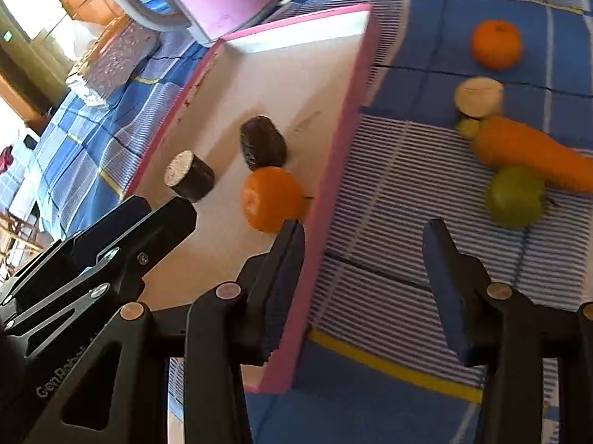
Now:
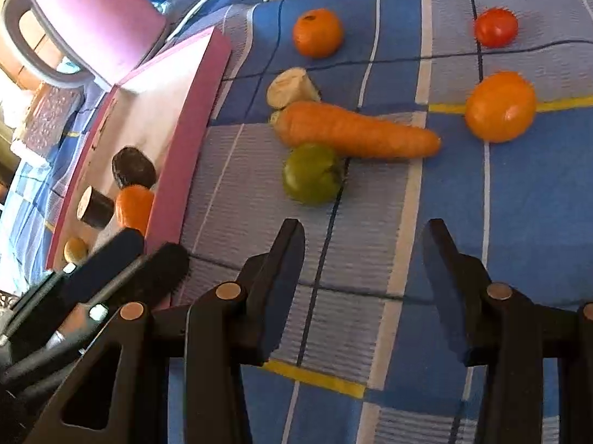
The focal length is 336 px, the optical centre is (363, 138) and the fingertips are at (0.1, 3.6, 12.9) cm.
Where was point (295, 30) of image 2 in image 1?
[475, 36]
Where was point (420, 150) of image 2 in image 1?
out of view
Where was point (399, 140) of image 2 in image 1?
out of view
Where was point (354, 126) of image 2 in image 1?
[562, 157]
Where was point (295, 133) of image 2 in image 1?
[506, 152]
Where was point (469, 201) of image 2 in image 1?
out of view
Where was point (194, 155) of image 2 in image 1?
[349, 143]
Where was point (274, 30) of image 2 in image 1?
[434, 27]
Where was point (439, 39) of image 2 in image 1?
out of view
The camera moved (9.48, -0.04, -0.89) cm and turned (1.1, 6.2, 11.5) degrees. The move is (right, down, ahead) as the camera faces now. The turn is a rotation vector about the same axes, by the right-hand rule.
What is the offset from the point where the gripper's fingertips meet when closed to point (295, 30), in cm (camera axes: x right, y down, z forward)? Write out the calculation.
In image 1: (475, 36)
Lens distortion: too large to triangulate
Estimated depth ≈ 24.3 cm
Right of the camera ≈ -5.1 cm
Down from the camera ≈ -8.2 cm
Offset = (right, down, depth) - fingertips = (-5.1, -8.2, 24.3) - (0.1, 3.6, 12.9) = (-5.2, -11.8, 11.4) cm
Between the fingers? no
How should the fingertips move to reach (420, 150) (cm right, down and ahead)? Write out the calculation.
In image 1: out of view, so can't triangulate
Estimated depth ≈ 16.3 cm
Right of the camera = (x - centre x) * depth / focal length = (420 - 363) * 16.3 / 336 = 2.8 cm
Down from the camera = (y - centre y) * depth / focal length = (150 - 138) * 16.3 / 336 = 0.6 cm
Offset = (right, down, depth) - fingertips = (2.8, 0.6, 16.3) - (0.1, 3.6, 12.9) = (2.7, -3.0, 3.4) cm
Between the fingers? no
